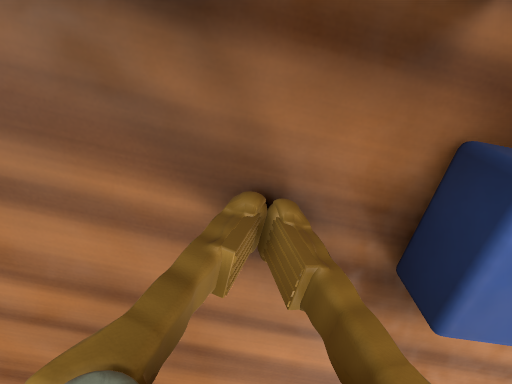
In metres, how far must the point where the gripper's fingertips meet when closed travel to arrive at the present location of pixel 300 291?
0.042

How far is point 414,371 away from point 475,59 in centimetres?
11.1

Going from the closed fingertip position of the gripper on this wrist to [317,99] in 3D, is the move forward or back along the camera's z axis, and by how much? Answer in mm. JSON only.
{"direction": "back", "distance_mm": 19}

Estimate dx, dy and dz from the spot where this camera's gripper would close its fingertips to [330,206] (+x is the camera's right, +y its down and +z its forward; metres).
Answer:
(0.033, -0.006, 0.003)

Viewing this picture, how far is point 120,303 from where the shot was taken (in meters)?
0.168

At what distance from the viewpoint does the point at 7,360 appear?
7.55 inches

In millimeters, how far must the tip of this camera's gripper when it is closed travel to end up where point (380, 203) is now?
57

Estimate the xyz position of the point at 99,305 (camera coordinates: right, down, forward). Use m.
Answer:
(-0.091, 0.066, 0.168)

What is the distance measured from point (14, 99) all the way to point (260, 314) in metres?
0.159

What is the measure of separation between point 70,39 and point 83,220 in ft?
0.265

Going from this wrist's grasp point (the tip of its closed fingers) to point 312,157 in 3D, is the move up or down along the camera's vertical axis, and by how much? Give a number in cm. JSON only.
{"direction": "up", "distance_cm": 2.9}

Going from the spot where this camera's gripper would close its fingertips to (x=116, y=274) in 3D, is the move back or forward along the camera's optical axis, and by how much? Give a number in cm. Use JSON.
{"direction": "forward", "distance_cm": 2.3}

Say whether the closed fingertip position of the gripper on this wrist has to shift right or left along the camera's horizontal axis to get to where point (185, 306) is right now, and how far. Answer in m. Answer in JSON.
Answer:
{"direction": "left", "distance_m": 0.021}

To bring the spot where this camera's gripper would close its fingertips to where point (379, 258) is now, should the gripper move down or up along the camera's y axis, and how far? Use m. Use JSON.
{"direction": "down", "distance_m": 0.022}

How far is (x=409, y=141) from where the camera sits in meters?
0.124

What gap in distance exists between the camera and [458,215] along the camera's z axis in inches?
4.52

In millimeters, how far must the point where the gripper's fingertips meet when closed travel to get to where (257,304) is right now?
61

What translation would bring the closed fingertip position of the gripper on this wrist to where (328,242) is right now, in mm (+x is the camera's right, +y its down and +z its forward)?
(34, 12, 12)

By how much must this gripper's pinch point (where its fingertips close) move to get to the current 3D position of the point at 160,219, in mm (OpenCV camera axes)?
(-50, 0, 7)

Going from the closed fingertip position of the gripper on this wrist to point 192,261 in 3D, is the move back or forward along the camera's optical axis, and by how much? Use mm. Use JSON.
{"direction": "back", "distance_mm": 48}
